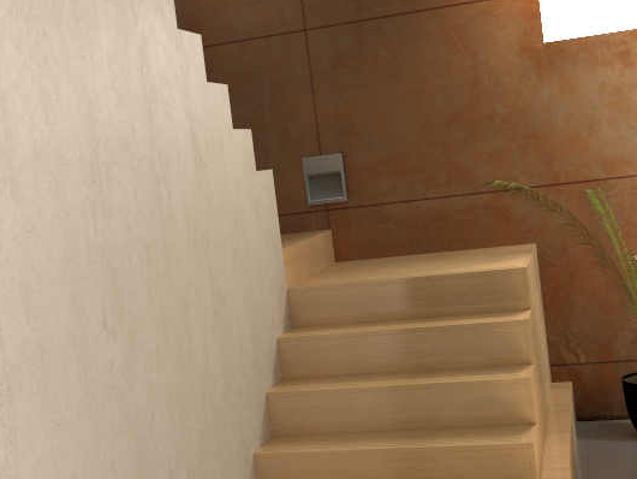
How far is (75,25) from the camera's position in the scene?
2.97 meters

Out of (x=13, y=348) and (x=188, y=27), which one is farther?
(x=188, y=27)

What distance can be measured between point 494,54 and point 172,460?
301 cm

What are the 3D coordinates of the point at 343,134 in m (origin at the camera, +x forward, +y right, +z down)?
(5.71, 0.13, -0.56)

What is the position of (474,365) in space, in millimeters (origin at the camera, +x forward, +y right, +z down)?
(4406, 628, 509)

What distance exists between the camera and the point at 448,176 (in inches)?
221

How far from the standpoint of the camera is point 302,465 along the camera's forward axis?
13.4 ft

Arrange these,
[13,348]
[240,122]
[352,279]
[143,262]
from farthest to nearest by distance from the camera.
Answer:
[240,122] → [352,279] → [143,262] → [13,348]

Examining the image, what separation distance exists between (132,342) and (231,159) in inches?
49.9

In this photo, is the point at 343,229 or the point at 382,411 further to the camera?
the point at 343,229

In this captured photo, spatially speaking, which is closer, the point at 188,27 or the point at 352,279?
the point at 352,279

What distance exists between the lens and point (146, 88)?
3.44m

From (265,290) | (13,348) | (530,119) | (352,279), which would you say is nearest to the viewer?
(13,348)

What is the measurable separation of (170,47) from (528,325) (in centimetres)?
181

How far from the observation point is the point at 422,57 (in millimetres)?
5575

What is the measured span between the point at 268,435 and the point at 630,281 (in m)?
2.15

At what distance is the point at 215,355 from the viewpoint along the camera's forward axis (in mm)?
3828

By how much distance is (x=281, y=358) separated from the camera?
4.59 meters

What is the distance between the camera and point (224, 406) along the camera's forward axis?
386cm

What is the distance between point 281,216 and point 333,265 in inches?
17.0

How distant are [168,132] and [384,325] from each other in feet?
4.81

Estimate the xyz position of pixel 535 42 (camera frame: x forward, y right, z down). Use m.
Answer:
(5.44, 1.08, -0.99)

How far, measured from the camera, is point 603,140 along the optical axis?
5411mm
